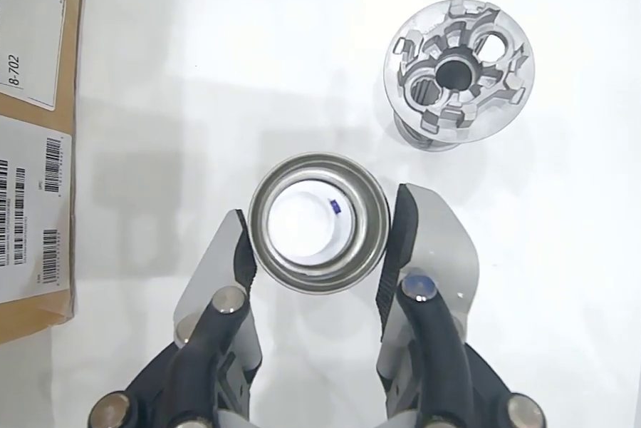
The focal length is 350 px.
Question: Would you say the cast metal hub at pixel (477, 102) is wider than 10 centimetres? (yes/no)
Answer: No

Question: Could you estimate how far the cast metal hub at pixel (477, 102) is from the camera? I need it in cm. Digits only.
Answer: 13.4

